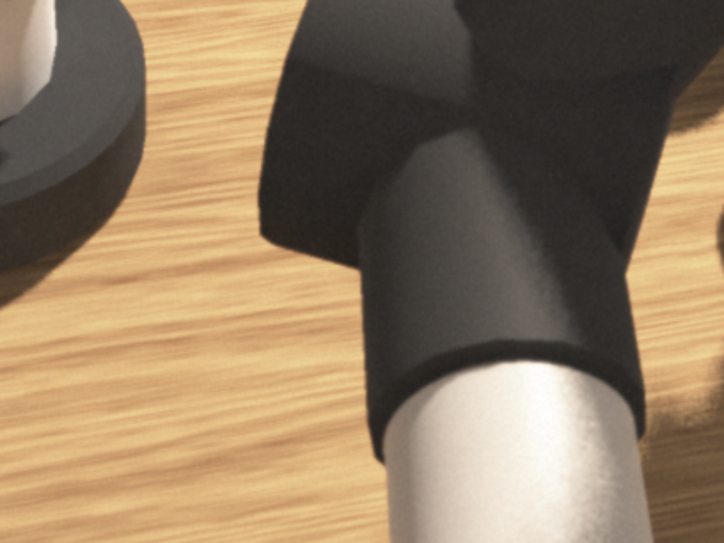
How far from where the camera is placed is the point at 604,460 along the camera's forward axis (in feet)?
1.032

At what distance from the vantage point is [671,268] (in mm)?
592

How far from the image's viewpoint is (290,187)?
1.203 ft

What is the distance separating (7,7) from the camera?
0.536 m

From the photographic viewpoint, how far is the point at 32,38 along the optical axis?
556 mm

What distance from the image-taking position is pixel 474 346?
323 millimetres

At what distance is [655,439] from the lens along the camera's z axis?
1.792 feet
